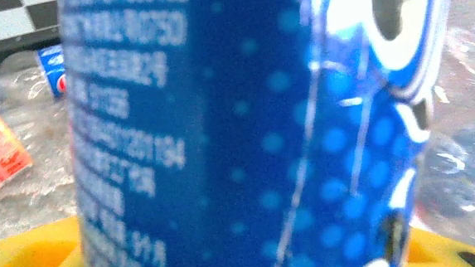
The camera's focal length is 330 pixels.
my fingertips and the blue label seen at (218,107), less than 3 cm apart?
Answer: No
